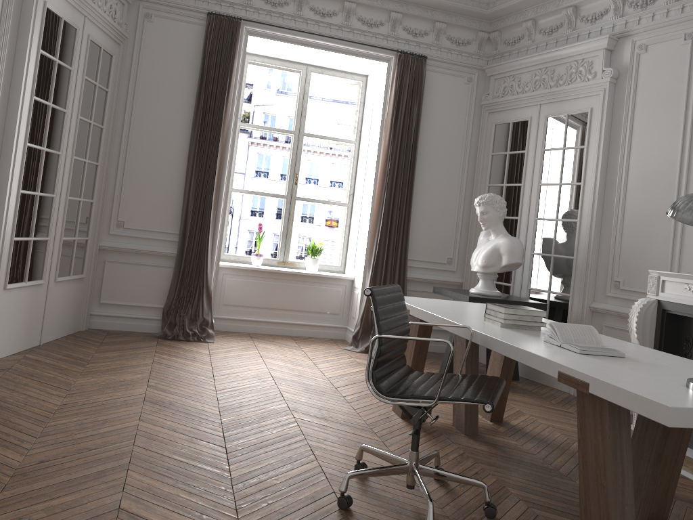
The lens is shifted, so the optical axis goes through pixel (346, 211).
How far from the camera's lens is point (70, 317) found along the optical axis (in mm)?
5166

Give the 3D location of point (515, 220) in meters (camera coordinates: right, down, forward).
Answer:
(1.68, 0.09, 5.96)

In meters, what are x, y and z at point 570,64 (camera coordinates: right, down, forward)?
(2.09, -1.37, 5.60)

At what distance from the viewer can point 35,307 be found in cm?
455

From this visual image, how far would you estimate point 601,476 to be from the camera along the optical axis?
2.07m

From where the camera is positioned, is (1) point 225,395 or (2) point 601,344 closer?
(2) point 601,344

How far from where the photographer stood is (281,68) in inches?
271

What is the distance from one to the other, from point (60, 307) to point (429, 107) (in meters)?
4.08

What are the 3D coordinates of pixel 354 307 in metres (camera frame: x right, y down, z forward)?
(0.09, 1.03, 6.39)

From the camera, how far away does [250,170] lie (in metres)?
9.49

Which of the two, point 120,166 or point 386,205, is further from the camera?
point 386,205

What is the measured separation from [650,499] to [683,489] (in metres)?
1.20

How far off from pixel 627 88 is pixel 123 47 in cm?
451

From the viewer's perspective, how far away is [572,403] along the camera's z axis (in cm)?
484

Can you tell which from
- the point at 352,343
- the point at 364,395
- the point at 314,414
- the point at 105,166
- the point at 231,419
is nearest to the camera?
the point at 231,419

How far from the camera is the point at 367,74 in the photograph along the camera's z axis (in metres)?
6.94

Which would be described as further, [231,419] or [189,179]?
[189,179]

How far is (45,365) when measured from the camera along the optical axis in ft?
13.5

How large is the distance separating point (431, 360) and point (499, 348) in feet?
11.2

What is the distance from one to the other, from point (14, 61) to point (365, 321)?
386 centimetres

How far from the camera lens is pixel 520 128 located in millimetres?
6058

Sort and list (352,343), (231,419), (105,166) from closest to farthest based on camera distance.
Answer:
(231,419) < (105,166) < (352,343)

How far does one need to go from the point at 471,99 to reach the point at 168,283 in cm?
375
